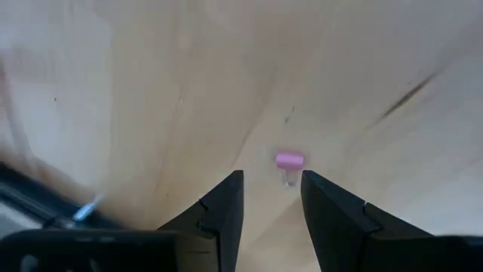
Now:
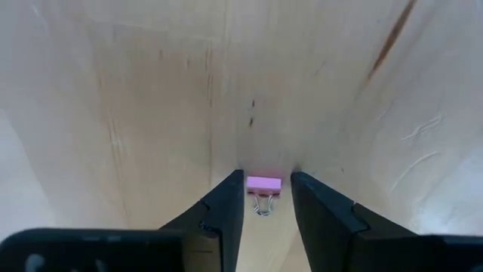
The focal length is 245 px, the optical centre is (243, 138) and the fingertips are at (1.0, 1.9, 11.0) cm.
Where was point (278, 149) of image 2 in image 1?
[304, 139]
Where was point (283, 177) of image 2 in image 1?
[305, 156]
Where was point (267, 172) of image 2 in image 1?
[294, 150]
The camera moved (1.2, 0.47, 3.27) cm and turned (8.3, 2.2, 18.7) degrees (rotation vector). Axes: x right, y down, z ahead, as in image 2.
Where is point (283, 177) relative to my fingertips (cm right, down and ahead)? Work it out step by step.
Match in image 1: (305, 156)
Lens distortion: too large to triangulate
Estimated depth ≈ 10.6 cm
Right of the camera = (x − centre x) × depth ÷ focal length = (283 − 243) × 10.6 ÷ 245 = 1.7 cm
Down from the camera = (y − centre y) × depth ÷ focal length = (177 − 138) × 10.6 ÷ 245 = 1.7 cm
From the fingertips = (right, down, depth) − fingertips = (1.7, 1.7, 10.6) − (1.0, 1.9, 11.0) = (0.7, -0.2, -0.4) cm
Between the fingers? yes
